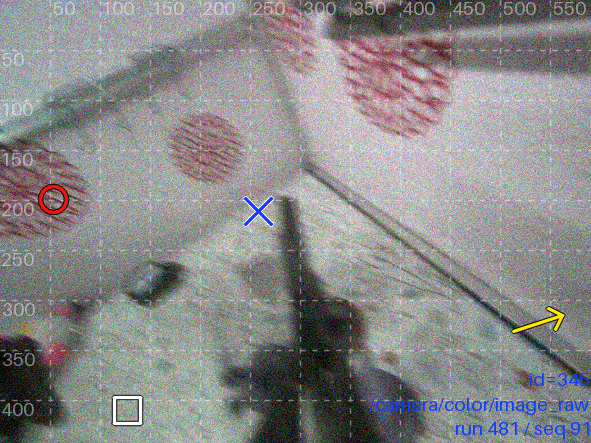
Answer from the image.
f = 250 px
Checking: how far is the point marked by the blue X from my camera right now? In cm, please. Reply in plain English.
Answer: Close to 67.8 centimeters.
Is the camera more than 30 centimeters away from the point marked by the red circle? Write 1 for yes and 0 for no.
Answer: 1
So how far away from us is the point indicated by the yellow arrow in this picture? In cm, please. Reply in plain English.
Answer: Roughly 27.2 centimeters from the viewpoint.
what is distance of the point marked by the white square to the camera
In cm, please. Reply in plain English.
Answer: Approximately 43.0 centimeters.
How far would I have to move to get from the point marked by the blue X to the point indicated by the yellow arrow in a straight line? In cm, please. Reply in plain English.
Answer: About 59.7 centimeters apart.
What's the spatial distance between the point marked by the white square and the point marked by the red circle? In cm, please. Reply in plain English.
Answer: Close to 45.1 centimeters.
